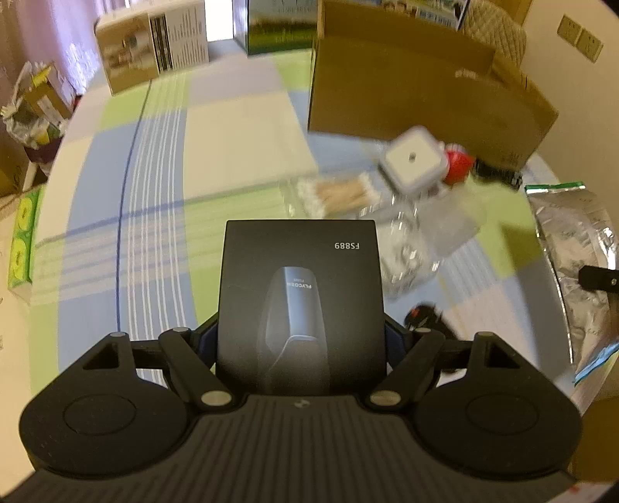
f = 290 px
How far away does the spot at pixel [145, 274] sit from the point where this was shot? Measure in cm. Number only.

23.1

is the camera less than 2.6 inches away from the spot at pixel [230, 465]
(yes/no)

yes

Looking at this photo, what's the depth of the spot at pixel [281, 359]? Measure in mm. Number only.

116

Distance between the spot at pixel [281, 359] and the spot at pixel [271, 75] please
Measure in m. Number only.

0.438

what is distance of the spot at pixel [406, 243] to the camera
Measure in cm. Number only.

25.4

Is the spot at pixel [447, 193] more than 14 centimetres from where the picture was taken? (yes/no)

yes

